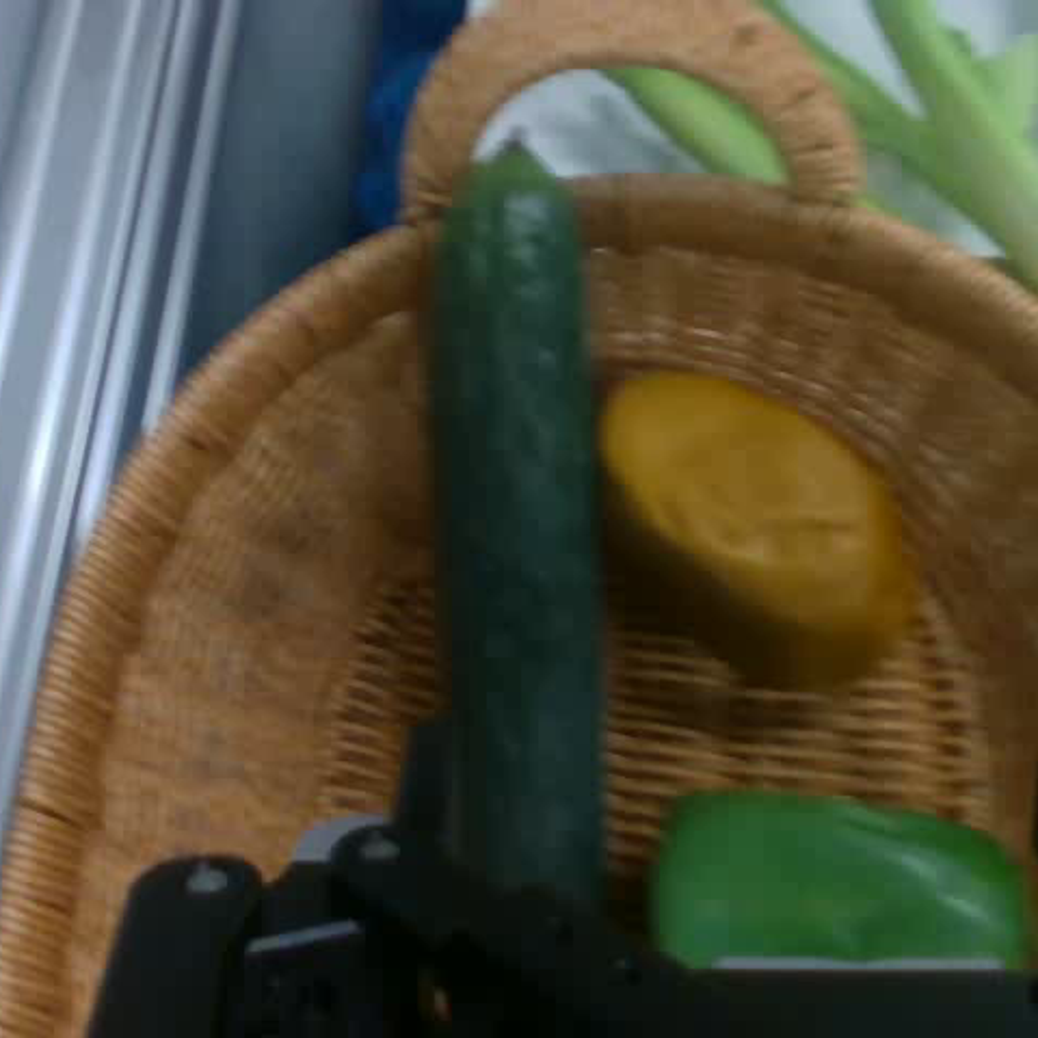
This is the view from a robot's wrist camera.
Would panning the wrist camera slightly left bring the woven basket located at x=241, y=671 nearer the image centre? Yes.
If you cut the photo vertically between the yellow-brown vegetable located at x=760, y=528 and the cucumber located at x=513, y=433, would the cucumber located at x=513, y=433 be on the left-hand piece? Yes.
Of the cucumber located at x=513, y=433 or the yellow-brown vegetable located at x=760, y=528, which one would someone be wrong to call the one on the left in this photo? The yellow-brown vegetable.
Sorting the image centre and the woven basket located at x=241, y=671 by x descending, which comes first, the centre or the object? The centre.
